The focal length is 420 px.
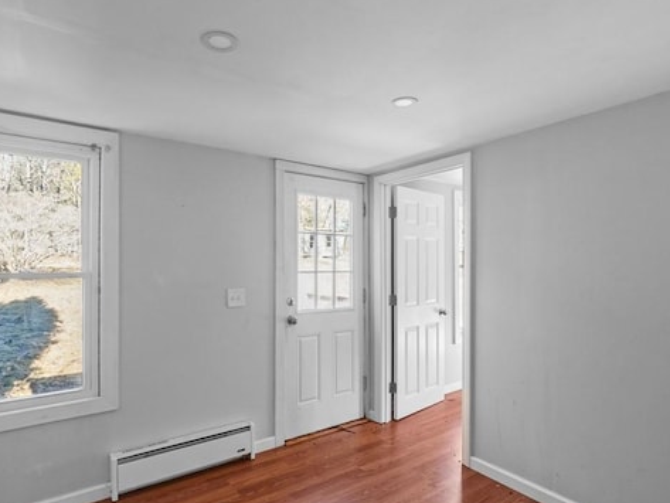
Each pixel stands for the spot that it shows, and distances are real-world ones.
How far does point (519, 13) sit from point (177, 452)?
2.89 m

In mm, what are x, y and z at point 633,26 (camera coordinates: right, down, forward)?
(1030, -779, 1558)

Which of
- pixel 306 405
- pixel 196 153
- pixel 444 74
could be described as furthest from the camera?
pixel 306 405

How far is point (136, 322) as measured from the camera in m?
2.58

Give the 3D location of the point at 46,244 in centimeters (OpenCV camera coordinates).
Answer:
(-165, -4, 232)

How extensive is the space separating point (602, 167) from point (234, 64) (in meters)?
1.92

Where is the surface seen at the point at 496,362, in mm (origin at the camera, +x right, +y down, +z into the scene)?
(1041, 720, 2818)

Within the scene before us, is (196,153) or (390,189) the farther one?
(390,189)

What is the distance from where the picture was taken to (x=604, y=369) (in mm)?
2295

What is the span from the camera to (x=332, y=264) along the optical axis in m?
3.63

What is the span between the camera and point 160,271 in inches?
106

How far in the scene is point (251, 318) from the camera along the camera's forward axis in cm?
311

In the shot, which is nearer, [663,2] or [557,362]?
[663,2]

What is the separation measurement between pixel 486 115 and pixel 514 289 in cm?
108

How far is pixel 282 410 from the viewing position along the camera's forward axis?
324cm

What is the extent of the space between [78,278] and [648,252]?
9.96 feet

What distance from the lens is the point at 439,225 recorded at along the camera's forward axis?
169 inches

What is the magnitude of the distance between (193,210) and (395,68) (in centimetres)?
166

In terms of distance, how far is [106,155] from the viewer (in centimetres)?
249

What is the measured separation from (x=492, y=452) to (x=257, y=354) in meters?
1.73

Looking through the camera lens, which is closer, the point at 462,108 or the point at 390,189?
the point at 462,108

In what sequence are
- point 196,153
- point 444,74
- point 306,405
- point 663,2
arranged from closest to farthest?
1. point 663,2
2. point 444,74
3. point 196,153
4. point 306,405

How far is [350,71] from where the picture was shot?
6.07ft
